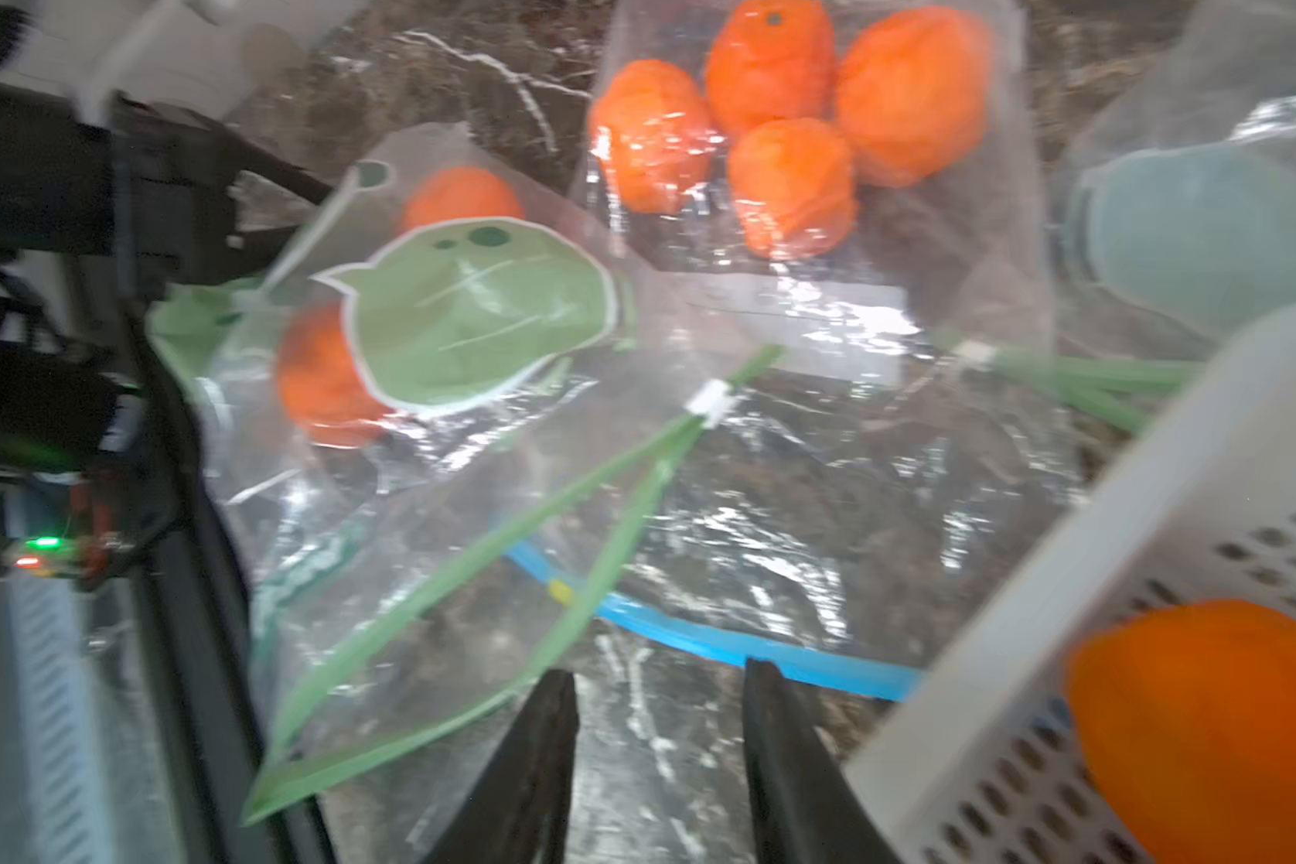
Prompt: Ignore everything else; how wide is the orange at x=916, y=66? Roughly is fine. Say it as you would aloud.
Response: Seven centimetres

